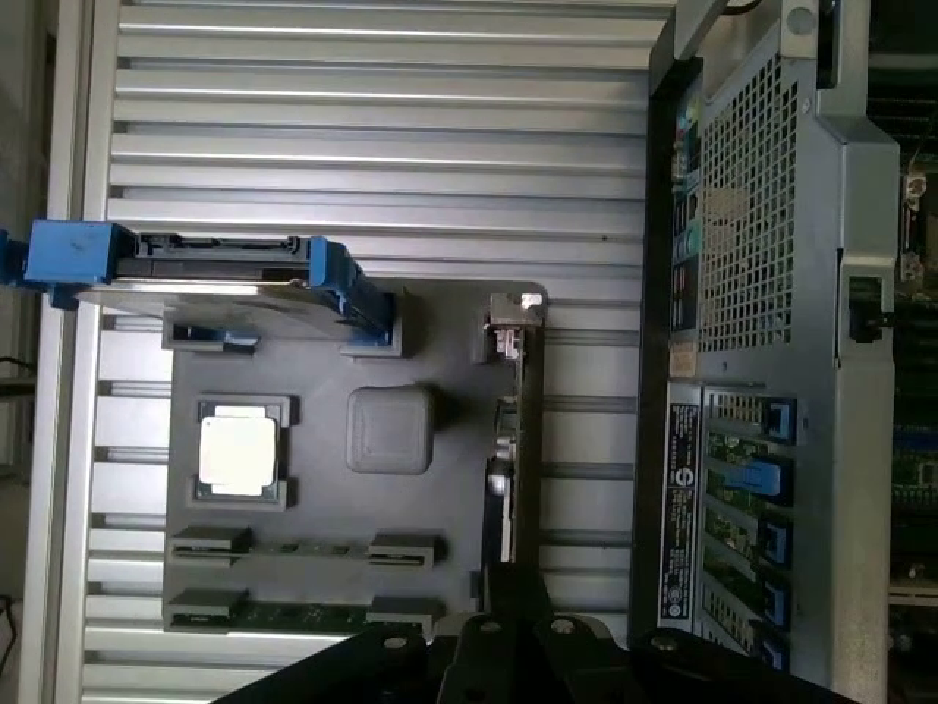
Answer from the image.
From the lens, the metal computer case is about 0.198 m away.
